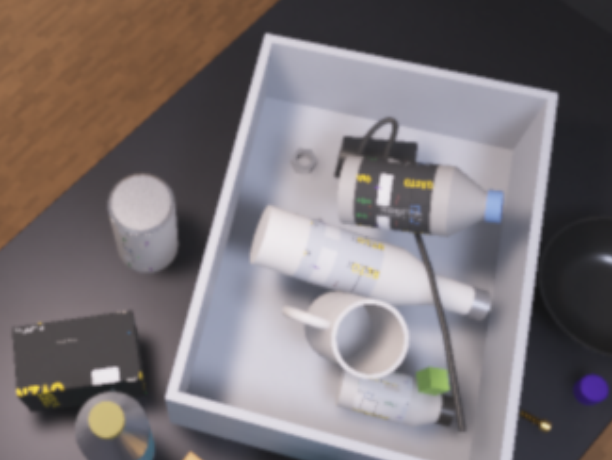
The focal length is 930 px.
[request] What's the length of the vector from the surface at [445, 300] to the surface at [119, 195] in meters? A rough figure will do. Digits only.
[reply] 0.33
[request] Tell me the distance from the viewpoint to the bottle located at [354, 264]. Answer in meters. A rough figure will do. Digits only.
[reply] 0.91
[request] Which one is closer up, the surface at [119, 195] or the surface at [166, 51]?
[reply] surface at [119, 195]
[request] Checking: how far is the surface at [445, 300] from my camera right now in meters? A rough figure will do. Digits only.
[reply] 0.95
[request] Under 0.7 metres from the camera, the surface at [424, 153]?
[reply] No
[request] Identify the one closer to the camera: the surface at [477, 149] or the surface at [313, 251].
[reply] surface at [313, 251]
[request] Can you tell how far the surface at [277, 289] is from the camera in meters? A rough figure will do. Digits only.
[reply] 1.02
